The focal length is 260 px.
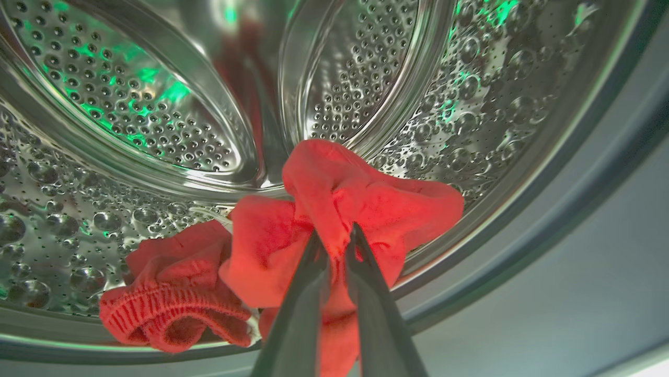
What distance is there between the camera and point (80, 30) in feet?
0.734

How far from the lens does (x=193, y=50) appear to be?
0.849 ft

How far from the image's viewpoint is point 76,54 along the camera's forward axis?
0.234 metres

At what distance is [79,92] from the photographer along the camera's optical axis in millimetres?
250

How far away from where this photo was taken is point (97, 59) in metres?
0.244

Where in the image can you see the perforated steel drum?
(131,105)

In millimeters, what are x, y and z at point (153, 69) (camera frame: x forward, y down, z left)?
(265, -119, 187)

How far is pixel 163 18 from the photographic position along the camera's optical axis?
237 millimetres

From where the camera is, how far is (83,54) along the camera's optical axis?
0.237 meters

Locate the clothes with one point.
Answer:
(339, 199)

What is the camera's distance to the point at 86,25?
0.736 feet
